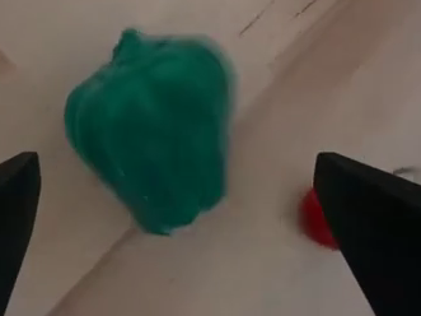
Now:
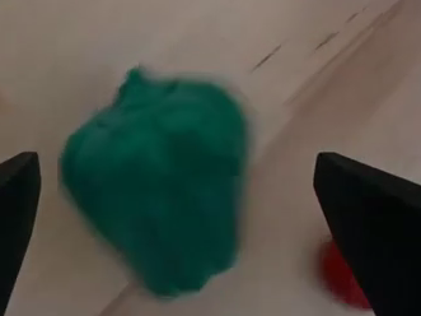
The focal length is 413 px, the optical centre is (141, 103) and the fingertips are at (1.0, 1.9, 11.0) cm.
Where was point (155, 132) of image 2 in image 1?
[147, 82]
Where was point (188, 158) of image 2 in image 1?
[178, 105]
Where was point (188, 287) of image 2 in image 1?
[180, 222]
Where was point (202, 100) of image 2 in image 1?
[191, 54]
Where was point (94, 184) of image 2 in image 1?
[94, 132]
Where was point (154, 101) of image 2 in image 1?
[146, 55]
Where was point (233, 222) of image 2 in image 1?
[218, 163]
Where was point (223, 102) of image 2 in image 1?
[209, 57]
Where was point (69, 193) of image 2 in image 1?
[72, 144]
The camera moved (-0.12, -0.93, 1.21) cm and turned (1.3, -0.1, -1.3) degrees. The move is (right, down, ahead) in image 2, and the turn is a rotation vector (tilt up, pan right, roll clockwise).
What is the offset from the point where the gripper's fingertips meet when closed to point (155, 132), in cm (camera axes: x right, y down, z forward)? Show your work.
Same point in image 1: (147, 82)
Lens distortion: small
With the camera's turn undone = (147, 82) rotated by (-1.3, 0.1, 1.3) degrees = (148, 92)
Disparity in y = 92 - 132 = -40 px
Pixels from centre = 92 - 103 = -11 px
Depth = (focal length * move down - pixels from centre * move ahead) / disparity = (413 * (-0.93) - (-11) * 1.21) / (-40) = (-384.09 - (-13.31)) / (-40) = -370.78 / (-40) = 9.3 cm
Right of the camera = (x - centre x) * depth / focal length = (155 - 141) * 9.3 / 413 = 0.3 cm
Down from the camera = (y - centre y) * depth / focal length = (132 - 103) * 9.3 / 413 = 0.7 cm
From the fingertips = (right, down, depth) - fingertips = (0.3, 0.7, 9.3) - (1.0, 1.9, 11.0) = (-0.7, -1.2, -1.7) cm
Between the fingers? maybe
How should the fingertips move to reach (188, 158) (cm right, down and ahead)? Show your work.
Same point in image 1: (178, 105)
Lens distortion: small
With the camera's turn undone = (178, 105) rotated by (-1.3, 0.1, 1.3) degrees = (179, 115)
Disparity in y = 115 - 158 = -43 px
Pixels from centre = 115 - 103 = 12 px
Depth = (focal length * move down - pixels from centre * move ahead) / disparity = (413 * (-0.93) - 12 * 1.21) / (-43) = (-384.09 - 14.52) / (-43) = -398.61 / (-43) = 9.3 cm
Right of the camera = (x - centre x) * depth / focal length = (188 - 141) * 9.3 / 413 = 1.1 cm
Down from the camera = (y - centre y) * depth / focal length = (158 - 103) * 9.3 / 413 = 1.2 cm
From the fingertips = (right, down, depth) - fingertips = (1.1, 1.2, 9.3) - (1.0, 1.9, 11.0) = (0.1, -0.7, -1.7) cm
Between the fingers? maybe
